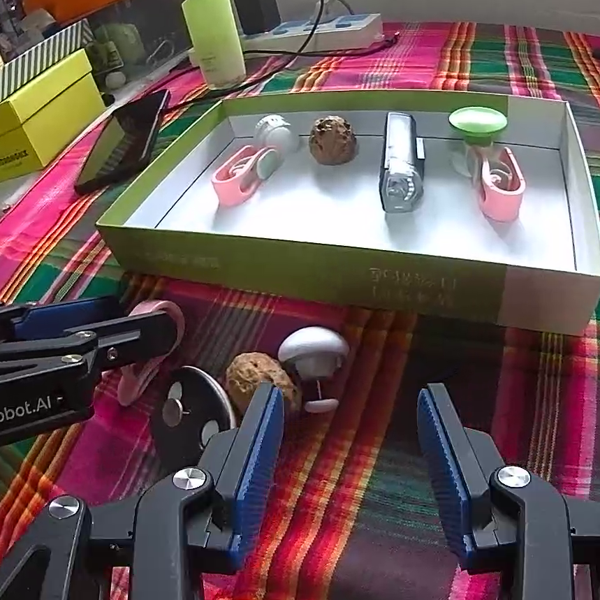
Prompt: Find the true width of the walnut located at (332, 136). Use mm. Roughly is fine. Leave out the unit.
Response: 29

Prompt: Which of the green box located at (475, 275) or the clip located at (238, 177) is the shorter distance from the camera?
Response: green box

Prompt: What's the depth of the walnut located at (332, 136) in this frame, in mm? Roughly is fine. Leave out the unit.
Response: 244

